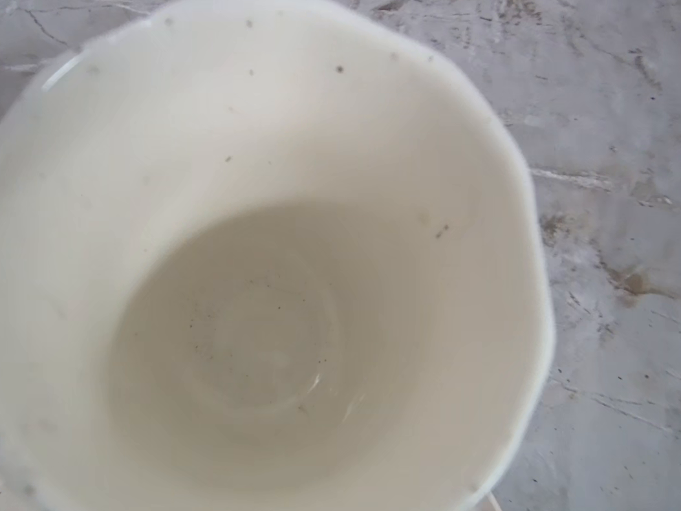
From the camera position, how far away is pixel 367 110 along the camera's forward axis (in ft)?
0.265

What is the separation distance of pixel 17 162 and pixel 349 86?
0.055 metres

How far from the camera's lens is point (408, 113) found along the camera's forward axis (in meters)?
0.077

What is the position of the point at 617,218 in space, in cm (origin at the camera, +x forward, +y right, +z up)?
(31.9, 17.4, 2.0)

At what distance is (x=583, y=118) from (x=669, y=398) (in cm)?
17.6

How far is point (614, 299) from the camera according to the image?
0.986 feet

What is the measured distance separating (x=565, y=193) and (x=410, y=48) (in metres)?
0.276

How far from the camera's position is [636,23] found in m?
0.373

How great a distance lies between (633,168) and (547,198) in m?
0.068

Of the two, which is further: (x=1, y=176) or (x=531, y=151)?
(x=531, y=151)

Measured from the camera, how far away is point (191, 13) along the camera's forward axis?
68 mm

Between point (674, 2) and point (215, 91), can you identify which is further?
point (674, 2)

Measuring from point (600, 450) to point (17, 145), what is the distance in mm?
310

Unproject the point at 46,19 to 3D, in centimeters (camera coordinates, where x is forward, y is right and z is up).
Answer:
(26.3, -18.9, 14.2)

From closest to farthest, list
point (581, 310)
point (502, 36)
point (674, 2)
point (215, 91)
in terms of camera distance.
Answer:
point (215, 91) < point (581, 310) < point (502, 36) < point (674, 2)

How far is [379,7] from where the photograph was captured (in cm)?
32.5

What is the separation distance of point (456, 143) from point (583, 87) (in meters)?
0.319

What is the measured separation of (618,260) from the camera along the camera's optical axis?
1.015 feet

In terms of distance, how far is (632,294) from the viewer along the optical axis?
0.999ft

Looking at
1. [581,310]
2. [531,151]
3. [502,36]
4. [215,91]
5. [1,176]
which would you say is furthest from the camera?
[502,36]

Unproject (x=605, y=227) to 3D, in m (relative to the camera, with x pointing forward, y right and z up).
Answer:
(0.315, 0.165, 0.015)

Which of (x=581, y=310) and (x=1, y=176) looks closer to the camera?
(x=1, y=176)

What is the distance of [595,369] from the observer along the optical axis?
0.929 feet
